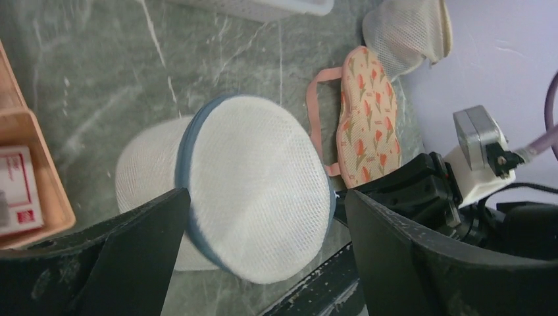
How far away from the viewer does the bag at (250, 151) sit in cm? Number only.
21.8

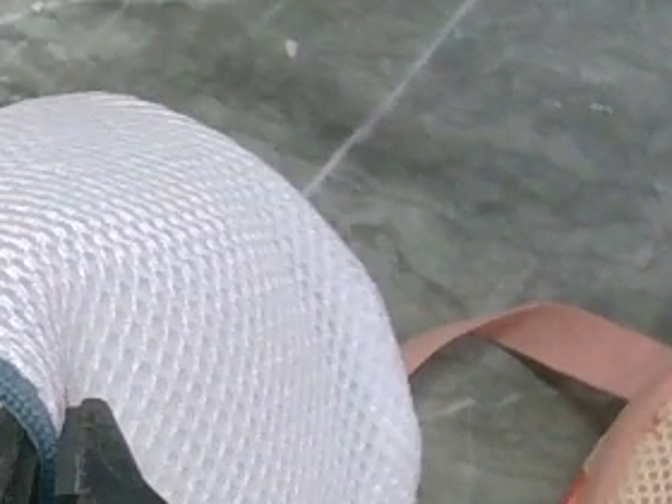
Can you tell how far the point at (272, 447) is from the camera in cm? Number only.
18.5

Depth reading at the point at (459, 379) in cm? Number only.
34.1

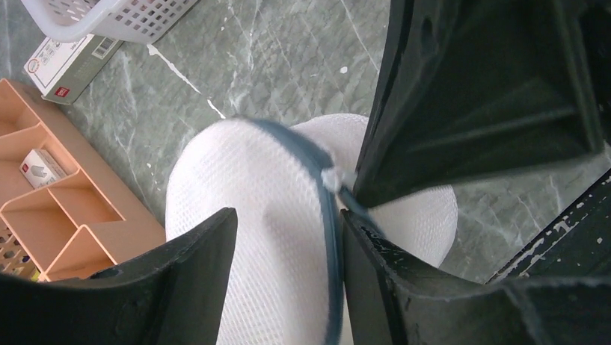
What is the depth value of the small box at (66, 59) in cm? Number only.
35.9

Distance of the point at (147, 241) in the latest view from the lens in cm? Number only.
31.5

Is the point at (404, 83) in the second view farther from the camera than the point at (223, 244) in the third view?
yes

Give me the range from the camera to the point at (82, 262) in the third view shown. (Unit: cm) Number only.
30.3

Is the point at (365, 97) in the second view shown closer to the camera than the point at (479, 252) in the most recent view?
no

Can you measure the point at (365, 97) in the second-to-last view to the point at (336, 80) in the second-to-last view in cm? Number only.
1.1

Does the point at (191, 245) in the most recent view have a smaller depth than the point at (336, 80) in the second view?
yes

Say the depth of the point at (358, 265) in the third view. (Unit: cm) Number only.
10.1

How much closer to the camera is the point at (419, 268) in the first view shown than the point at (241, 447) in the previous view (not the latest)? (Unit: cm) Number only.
11.0

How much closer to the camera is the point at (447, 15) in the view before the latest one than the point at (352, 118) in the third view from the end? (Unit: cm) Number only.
13.1

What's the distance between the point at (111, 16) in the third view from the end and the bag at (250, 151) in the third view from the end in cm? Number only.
23.7

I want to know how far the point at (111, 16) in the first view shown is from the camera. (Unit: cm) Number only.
30.7

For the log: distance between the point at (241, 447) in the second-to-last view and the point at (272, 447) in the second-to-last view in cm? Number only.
0.7

